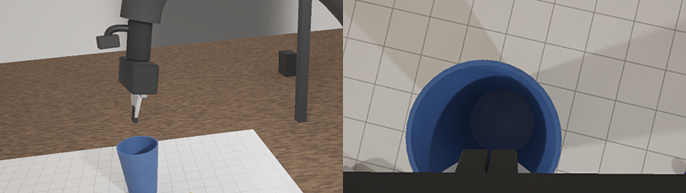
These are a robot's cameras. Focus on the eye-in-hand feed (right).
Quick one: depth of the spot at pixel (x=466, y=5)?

0.308 meters

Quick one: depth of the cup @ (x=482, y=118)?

0.304 meters

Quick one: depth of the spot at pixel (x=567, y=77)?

0.303 meters

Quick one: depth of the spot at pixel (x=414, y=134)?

0.204 meters

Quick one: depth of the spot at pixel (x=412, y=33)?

0.311 meters

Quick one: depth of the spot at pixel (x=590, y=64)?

0.302 meters

